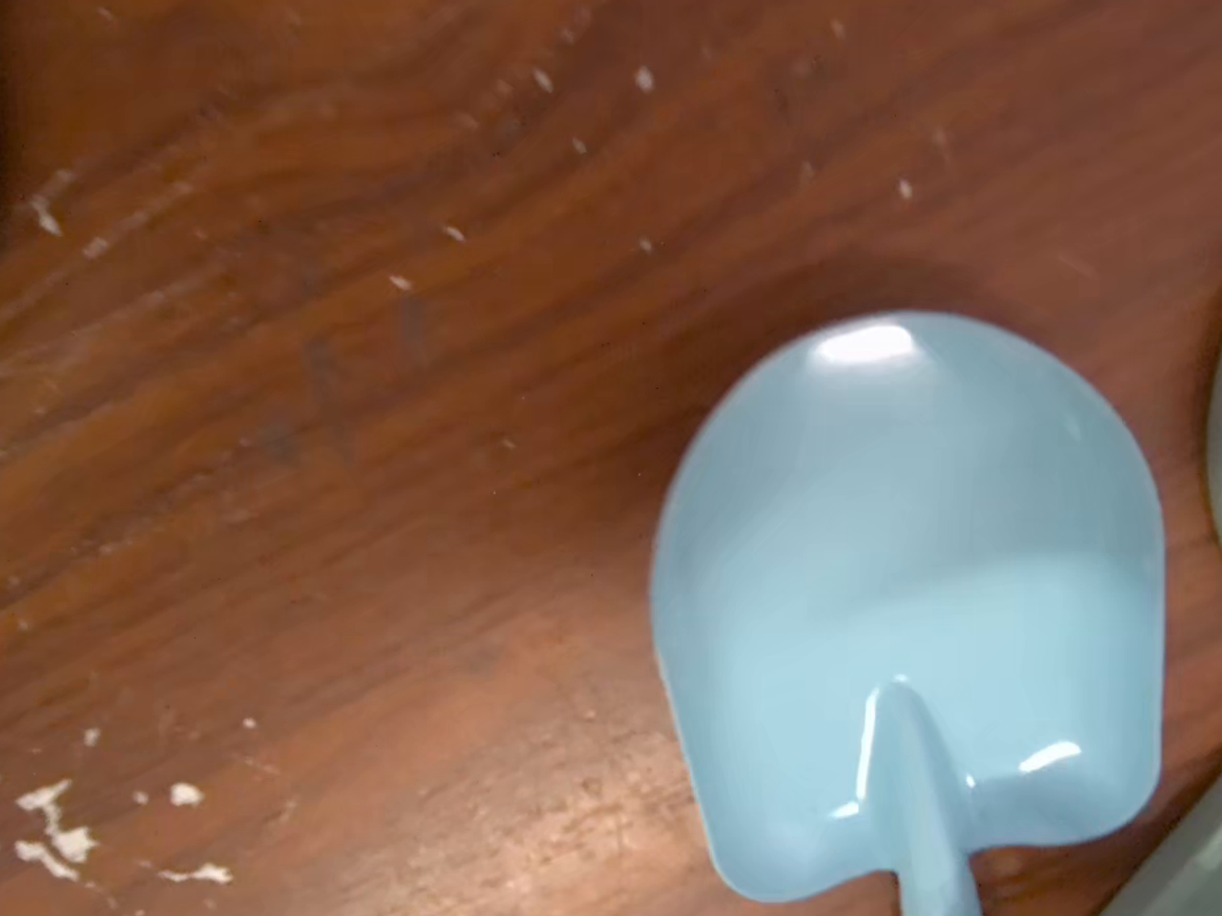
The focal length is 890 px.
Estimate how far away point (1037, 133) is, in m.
0.135
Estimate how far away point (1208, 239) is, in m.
0.138
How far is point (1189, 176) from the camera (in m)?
0.136
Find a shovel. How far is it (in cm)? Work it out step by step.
Position in the image: (905, 593)
Endpoints: (741, 892), (1078, 378)
Apparent span = sqrt((1078 - 741)^2 + (892 - 378)^2) = 615 px
True span: about 9.3 cm
Depth = focal length * true span / apparent span = 890 * 9.3 / 615 = 13.5 cm
